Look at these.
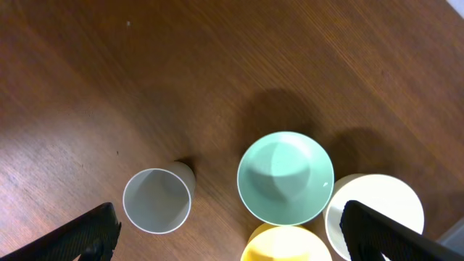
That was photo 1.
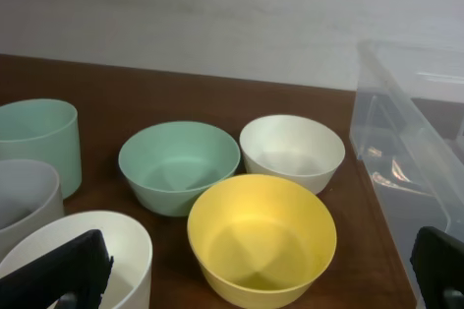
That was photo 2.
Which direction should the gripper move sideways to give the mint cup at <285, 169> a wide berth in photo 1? left
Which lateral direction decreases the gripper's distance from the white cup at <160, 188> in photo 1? left
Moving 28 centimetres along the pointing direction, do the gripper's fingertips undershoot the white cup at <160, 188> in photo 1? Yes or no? no
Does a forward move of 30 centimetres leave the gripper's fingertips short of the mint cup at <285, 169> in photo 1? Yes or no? no
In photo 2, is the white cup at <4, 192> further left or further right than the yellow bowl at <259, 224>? left
